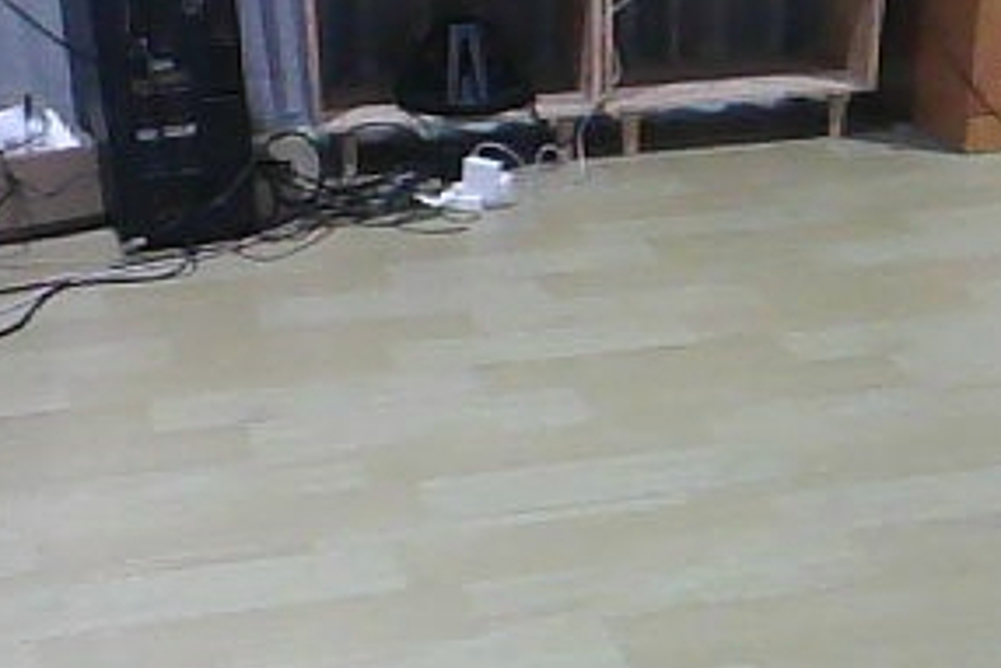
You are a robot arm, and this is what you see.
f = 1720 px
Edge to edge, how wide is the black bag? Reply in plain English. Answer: roughly 0.244 m
